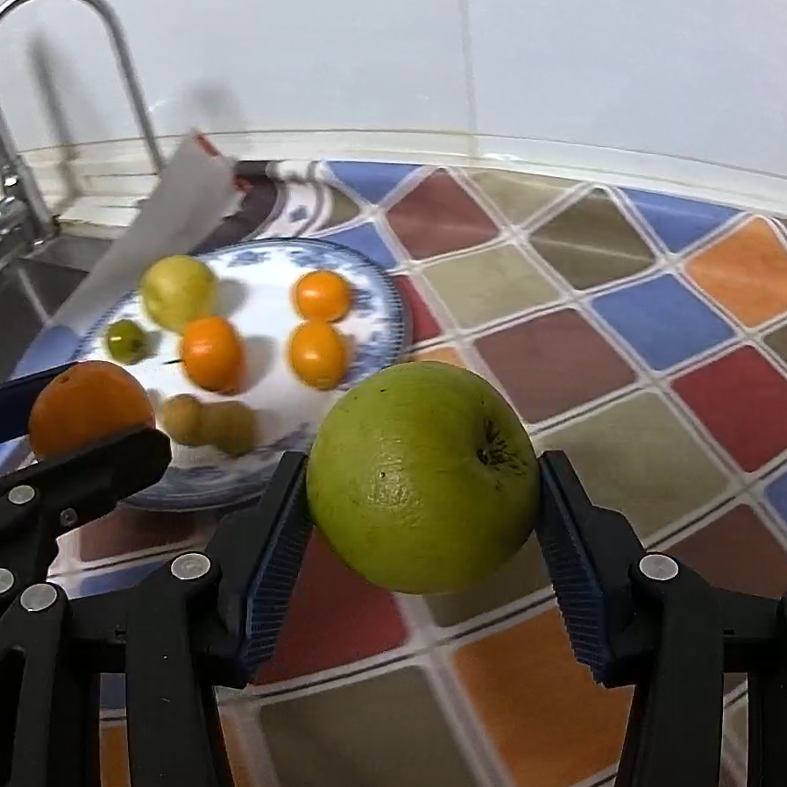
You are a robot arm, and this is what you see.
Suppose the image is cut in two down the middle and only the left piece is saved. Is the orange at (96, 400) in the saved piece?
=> yes
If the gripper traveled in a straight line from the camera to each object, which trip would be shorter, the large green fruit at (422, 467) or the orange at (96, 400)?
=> the large green fruit
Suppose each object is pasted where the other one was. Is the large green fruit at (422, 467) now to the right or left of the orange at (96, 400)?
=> left
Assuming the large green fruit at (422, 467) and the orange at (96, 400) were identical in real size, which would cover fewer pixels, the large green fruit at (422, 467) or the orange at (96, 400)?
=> the orange
